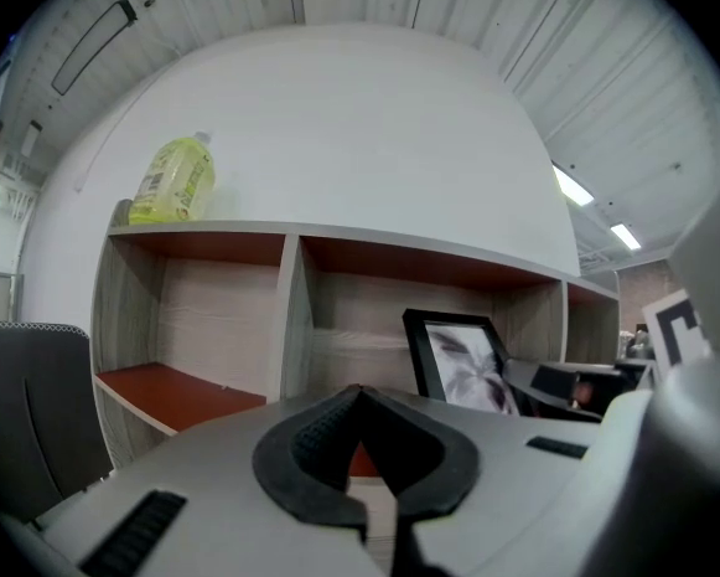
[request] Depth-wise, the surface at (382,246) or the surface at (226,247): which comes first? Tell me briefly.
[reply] The surface at (382,246) is nearer.
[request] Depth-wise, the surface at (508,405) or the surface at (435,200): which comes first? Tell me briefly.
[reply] The surface at (508,405) is nearer.
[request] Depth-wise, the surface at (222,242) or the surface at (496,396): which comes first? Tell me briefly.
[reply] The surface at (496,396) is nearer.
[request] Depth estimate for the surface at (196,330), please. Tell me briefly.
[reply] 24.7 cm from the camera.
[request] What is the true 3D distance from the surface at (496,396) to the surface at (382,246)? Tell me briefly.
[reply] Estimated: 16.9 cm.
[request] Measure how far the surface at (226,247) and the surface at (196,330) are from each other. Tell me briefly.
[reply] roughly 17.4 cm
